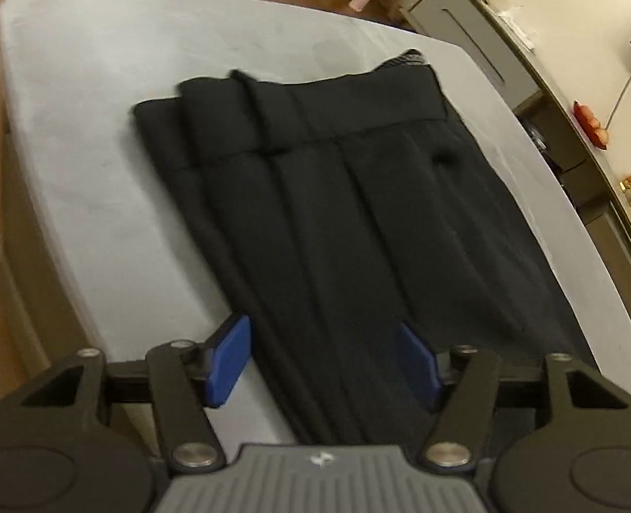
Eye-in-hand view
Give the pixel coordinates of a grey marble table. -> (93, 118)
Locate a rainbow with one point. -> No rainbow in view, so I can't say.
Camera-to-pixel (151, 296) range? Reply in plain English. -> Close to 169 millimeters.
